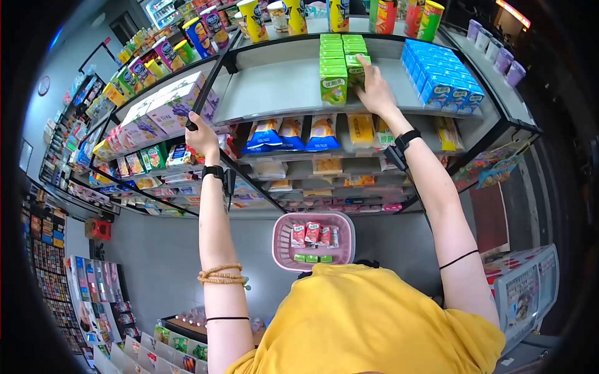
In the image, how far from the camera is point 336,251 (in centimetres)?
108.6

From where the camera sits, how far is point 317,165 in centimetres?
77.4

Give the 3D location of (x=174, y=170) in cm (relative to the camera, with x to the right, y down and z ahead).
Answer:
(-59.9, -5.8, 68.3)

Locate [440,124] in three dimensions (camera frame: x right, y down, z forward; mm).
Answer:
(519, -237, 615)

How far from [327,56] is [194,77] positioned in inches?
15.13

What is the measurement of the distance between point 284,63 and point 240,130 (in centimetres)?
30.3

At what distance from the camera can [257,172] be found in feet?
2.587

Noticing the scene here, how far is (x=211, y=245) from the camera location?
31.6 centimetres

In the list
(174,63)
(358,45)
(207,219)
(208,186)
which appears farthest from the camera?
(174,63)

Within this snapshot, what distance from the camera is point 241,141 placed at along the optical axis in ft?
2.231

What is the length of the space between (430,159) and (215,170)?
0.477 meters

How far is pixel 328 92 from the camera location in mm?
435

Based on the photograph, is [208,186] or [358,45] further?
[358,45]

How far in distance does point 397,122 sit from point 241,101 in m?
0.472

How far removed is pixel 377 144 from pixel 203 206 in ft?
1.781

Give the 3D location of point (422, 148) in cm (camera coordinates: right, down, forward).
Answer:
(23.2, -7.2, 34.8)

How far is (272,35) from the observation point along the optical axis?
1.966 feet

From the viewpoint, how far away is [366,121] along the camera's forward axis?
605 mm

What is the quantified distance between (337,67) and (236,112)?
329 mm

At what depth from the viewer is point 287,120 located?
0.611 m

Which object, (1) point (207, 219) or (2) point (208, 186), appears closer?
(1) point (207, 219)

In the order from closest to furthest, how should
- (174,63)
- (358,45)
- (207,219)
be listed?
(207,219) → (358,45) → (174,63)
